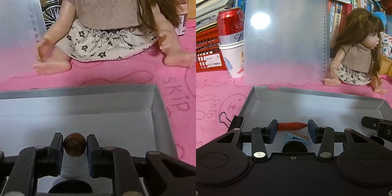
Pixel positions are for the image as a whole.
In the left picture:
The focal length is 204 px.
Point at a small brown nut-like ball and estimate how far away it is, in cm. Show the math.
Position in the image: (74, 147)
Edges: (75, 132), (75, 157)
Size in the image = 157 - 132 = 25 px
Real size ≈ 1.8 cm
Distance from the camera = focal length · real size / size in the image = 204 · 1.8 / 25 = 14.7 cm
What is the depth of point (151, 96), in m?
0.182
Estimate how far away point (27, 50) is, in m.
0.295
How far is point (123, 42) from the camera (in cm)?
27.7
